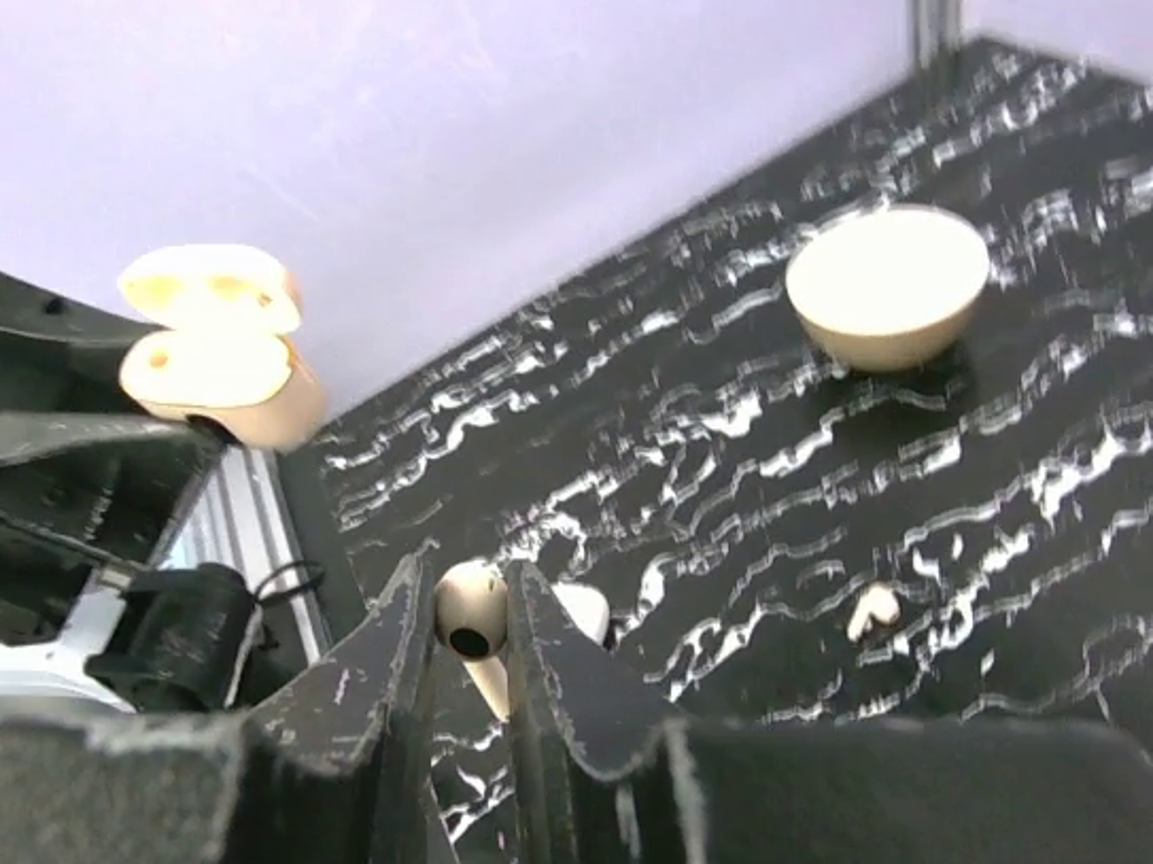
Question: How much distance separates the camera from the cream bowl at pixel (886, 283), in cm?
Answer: 55.0

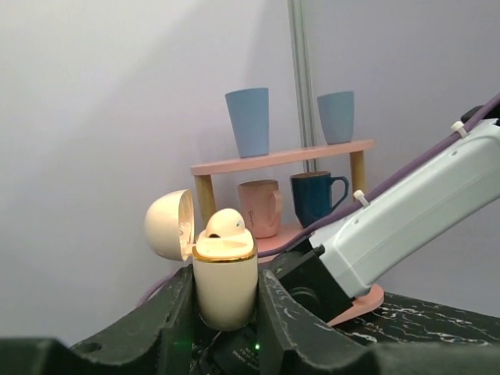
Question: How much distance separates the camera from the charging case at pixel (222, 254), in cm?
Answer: 12.3

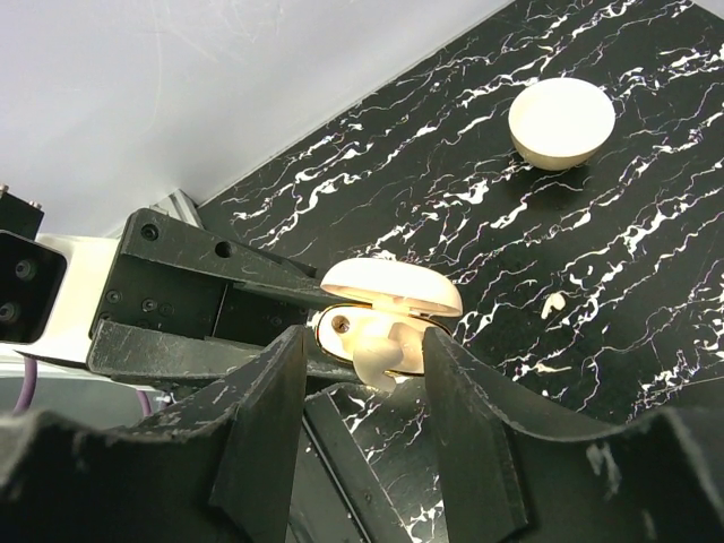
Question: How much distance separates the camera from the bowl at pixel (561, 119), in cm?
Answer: 54.5

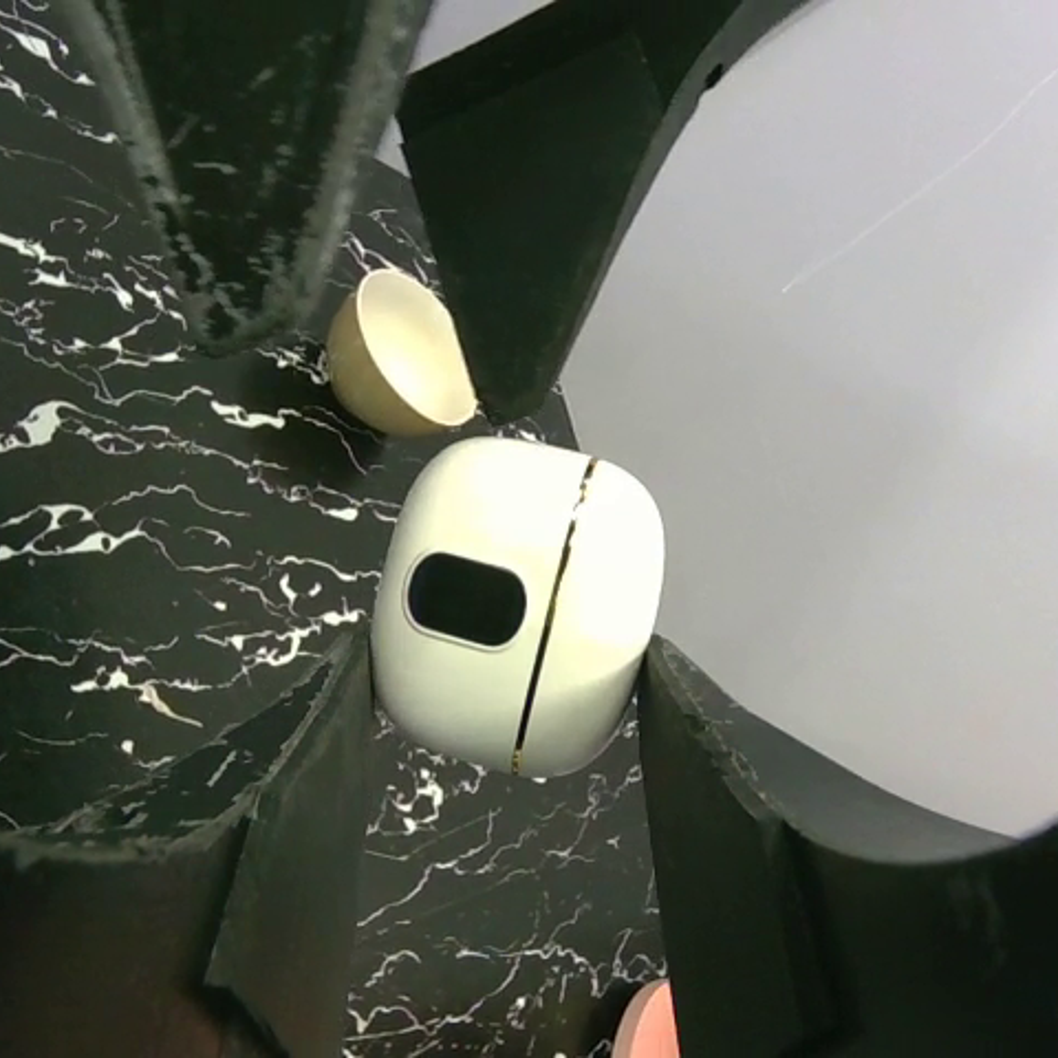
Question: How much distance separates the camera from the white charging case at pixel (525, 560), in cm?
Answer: 13.2

